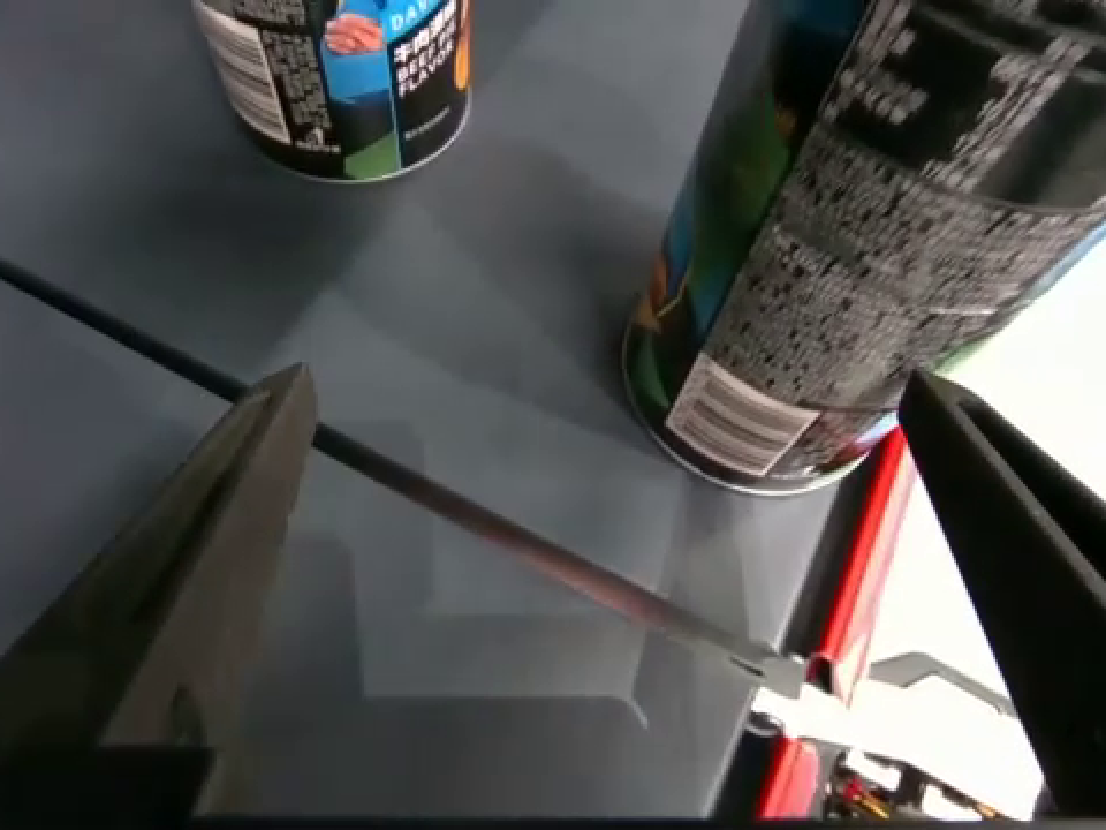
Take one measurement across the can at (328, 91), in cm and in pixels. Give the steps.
Physical span ≈ 6.2 cm
Edges: (226, 91), (468, 91)
Span in the image = 468 - 226 = 242 px
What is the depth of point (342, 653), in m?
0.158
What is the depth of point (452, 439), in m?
0.179
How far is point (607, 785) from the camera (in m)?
0.150
